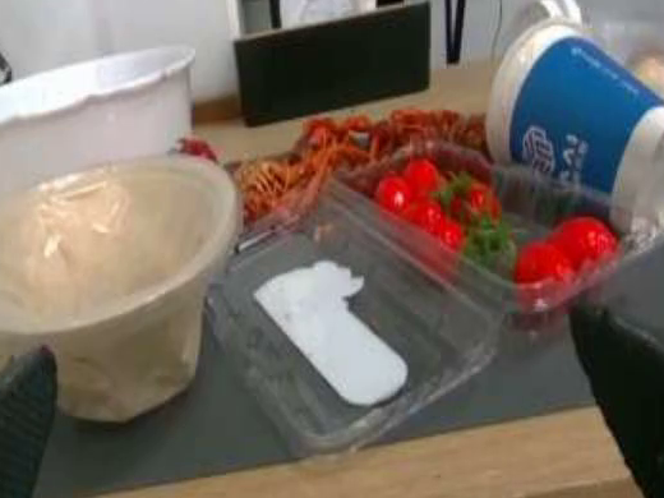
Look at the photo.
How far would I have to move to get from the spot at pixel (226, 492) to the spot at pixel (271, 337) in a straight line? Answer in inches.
3.7

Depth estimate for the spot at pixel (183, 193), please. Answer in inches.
14.0

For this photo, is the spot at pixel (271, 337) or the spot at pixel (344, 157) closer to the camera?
spot at pixel (271, 337)

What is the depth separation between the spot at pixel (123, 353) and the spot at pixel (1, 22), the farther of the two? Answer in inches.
20.0

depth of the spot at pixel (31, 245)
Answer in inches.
13.8

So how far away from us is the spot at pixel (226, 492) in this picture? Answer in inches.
9.7

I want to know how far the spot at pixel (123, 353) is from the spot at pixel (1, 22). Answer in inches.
25.8

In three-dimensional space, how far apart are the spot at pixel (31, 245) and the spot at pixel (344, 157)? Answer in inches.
9.4

